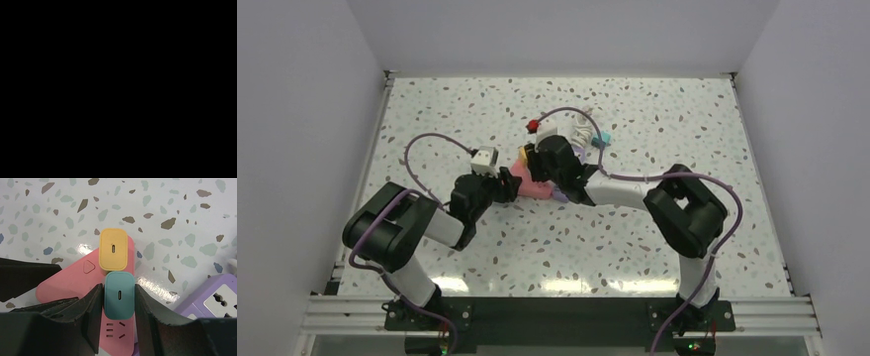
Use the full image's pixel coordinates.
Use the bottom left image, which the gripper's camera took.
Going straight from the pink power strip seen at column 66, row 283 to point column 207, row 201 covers twenty-three centimetres.
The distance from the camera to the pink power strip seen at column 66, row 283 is eighteen centimetres.
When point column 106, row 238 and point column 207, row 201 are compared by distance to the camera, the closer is point column 106, row 238.
